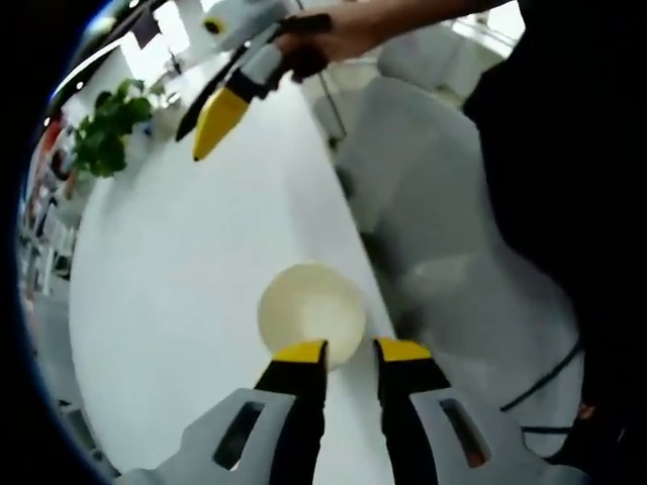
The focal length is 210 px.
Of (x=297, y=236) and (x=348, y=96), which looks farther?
(x=348, y=96)

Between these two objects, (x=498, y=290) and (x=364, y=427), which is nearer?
(x=498, y=290)

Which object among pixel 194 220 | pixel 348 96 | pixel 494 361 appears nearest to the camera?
pixel 494 361

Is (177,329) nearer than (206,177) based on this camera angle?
Yes

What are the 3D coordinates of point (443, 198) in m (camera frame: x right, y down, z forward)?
(0.093, -0.048, 0.189)

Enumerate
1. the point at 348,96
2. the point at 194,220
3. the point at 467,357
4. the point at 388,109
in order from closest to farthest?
the point at 467,357
the point at 388,109
the point at 194,220
the point at 348,96

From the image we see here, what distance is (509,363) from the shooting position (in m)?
0.12

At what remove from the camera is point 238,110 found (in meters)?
0.11

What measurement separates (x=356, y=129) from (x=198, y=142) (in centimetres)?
21.7

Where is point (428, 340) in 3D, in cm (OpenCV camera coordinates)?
(9.3, 10.3, 21.6)

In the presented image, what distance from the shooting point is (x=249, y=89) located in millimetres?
106

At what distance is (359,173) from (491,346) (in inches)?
10.20

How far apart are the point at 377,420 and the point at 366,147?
0.34 meters

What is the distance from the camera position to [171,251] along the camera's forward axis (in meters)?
0.28

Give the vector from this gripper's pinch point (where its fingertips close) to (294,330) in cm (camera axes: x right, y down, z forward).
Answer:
(-3.2, 0.4, 0.9)

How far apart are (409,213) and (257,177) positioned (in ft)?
0.82

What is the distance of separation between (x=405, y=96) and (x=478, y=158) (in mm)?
108

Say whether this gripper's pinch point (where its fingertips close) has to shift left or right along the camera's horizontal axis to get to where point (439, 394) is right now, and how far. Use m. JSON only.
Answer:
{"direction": "right", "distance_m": 0.036}

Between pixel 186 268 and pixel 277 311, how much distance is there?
24.3 cm

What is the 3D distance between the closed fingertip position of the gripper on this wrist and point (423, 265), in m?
0.13

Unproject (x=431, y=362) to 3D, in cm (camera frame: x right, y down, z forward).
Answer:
(3.8, 5.1, 8.2)

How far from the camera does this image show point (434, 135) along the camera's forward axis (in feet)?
0.59

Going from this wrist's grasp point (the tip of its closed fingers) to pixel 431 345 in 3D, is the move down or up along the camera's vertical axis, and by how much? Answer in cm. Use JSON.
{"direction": "down", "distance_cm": 5.8}

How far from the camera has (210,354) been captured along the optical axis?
22.2 centimetres

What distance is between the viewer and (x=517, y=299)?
132 mm

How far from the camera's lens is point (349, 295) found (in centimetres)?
14.0

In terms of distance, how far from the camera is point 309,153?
0.33 m
